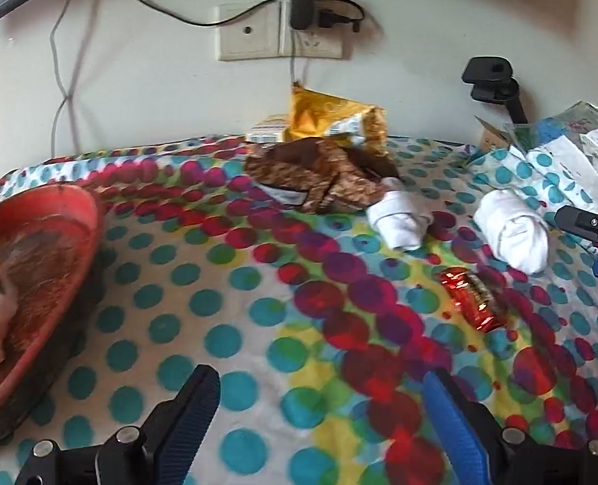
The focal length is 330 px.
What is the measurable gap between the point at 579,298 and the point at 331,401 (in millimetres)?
238

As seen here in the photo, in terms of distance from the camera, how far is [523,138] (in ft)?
1.25

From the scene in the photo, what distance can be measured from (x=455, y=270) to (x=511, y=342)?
74 mm

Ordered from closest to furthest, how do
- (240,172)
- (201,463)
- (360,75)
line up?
1. (201,463)
2. (240,172)
3. (360,75)

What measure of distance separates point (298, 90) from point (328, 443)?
296mm

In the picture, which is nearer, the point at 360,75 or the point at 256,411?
the point at 256,411

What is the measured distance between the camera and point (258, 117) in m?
0.45

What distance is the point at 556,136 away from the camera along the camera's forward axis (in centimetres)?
35.1

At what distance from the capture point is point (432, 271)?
0.23 meters

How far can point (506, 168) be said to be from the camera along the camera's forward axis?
0.34 meters

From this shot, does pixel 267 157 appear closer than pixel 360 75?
Yes

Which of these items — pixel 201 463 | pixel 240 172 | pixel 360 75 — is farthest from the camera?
pixel 360 75

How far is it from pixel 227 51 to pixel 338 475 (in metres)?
0.47

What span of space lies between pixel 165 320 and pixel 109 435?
0.08 m

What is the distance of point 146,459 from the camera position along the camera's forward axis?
59 millimetres

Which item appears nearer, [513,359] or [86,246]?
[513,359]

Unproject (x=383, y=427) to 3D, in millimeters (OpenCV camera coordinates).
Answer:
(42, 92, 139)

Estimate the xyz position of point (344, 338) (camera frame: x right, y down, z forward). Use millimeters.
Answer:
(26, 57, 184)

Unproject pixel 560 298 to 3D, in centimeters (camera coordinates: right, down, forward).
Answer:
(21.9, 4.1, 20.3)

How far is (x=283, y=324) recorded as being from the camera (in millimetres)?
193

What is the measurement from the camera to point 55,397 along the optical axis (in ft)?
0.46

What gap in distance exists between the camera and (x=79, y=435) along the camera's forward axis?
0.412 ft

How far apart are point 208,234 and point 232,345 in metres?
0.12
